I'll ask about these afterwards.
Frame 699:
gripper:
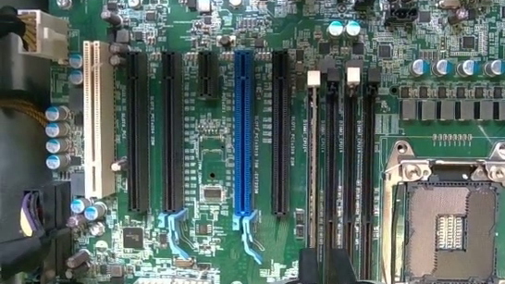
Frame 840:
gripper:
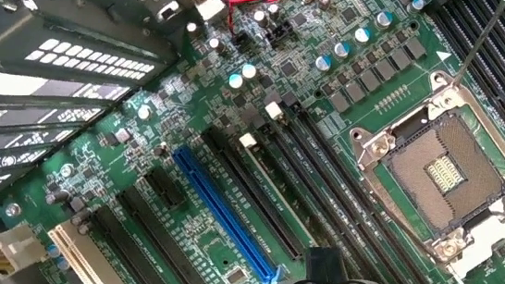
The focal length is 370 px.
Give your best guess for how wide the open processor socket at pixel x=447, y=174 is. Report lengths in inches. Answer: 3.1
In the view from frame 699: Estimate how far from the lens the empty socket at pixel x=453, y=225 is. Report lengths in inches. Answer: 8.0
